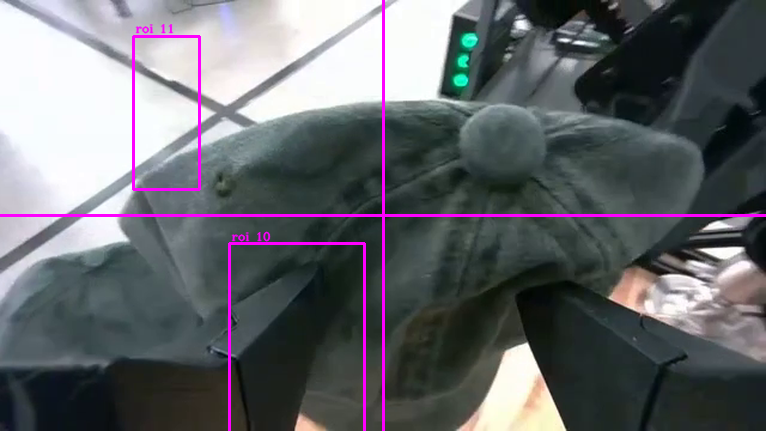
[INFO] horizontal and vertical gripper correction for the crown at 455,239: 0.006 metres right, 0.020 metres up.
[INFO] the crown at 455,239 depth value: 0.090 metres.
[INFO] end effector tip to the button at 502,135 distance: 0.047 metres.
